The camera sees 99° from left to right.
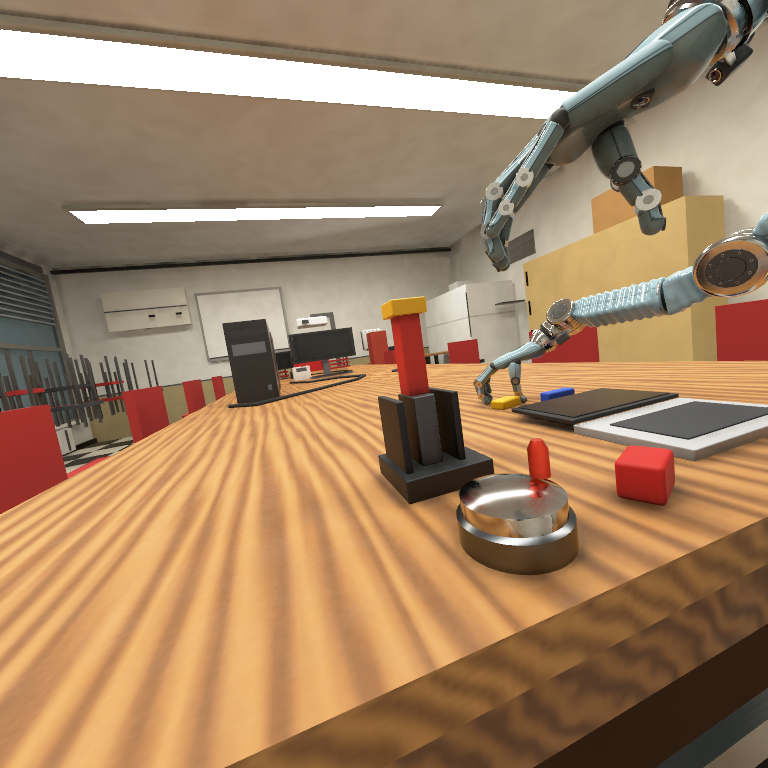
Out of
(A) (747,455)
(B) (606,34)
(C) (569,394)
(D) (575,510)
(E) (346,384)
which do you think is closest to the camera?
(D) (575,510)

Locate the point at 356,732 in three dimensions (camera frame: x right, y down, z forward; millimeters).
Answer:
(-15, 186, 174)

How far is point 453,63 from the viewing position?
2.77 metres

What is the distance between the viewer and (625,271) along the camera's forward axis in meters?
3.65

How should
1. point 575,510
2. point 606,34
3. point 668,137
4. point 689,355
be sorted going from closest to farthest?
point 575,510 → point 606,34 → point 689,355 → point 668,137

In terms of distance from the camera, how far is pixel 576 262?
4204 millimetres

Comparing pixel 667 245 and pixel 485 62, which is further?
pixel 667 245

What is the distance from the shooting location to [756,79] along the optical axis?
2.90 meters

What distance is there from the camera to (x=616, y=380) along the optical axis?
3.129 feet

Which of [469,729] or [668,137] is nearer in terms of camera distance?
[469,729]

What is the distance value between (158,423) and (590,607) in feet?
8.18

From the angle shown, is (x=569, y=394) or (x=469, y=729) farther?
(x=569, y=394)

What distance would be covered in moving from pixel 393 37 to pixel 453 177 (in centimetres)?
246.1

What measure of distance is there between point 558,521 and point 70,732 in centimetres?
33.0

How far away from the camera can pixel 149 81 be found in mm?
2447

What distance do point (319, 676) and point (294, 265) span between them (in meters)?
7.65

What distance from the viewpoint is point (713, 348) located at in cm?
326.8

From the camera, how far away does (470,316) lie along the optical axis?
592.8 centimetres

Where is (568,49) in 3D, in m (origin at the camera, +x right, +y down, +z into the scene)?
(1.582, -2.869, 2.800)

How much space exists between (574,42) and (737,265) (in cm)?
365.8

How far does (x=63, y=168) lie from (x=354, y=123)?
9.908 ft

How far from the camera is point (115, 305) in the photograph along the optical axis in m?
6.00

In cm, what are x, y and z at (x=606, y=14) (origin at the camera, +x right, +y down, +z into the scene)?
(172.3, -286.2, 252.9)
